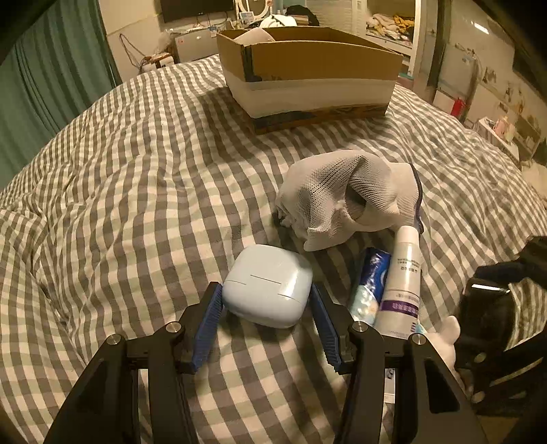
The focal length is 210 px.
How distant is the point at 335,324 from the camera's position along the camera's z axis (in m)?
0.075

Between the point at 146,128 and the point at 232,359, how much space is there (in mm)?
294

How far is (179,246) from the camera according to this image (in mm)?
133

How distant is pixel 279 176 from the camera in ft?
0.561

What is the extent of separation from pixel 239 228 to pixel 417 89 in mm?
1902

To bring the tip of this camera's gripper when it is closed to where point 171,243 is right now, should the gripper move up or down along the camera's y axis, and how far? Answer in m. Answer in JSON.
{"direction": "up", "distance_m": 0.023}

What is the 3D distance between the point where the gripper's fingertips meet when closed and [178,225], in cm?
7.5

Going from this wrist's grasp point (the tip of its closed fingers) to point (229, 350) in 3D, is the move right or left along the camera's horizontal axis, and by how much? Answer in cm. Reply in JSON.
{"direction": "left", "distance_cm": 2.2}

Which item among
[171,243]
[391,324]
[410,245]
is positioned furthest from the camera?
[171,243]

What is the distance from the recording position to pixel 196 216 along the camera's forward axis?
5.82 inches

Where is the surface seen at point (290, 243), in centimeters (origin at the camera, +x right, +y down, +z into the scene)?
(1.5, 1.1, 13.7)

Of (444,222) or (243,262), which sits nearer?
(243,262)

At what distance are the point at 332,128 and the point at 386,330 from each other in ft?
0.691

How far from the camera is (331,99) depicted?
188mm

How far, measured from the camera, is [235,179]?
0.170m

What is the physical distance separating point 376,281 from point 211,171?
0.157m

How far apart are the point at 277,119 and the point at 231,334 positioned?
0.667 feet

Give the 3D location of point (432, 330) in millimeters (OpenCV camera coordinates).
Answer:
(121, 77, 104)

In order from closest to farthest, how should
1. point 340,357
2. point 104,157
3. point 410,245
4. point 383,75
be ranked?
1. point 340,357
2. point 410,245
3. point 383,75
4. point 104,157

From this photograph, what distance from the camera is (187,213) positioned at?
5.89 inches

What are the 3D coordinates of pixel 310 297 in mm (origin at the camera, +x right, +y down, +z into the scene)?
(23, 39, 108)

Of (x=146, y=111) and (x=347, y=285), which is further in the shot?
(x=146, y=111)

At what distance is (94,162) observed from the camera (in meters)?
0.204

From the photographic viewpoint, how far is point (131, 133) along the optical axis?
0.230m

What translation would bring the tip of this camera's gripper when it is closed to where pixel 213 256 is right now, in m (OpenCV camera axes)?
(-0.035, -0.016, 0.000)

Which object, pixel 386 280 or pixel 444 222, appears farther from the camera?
pixel 444 222

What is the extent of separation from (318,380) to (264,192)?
5.38 inches
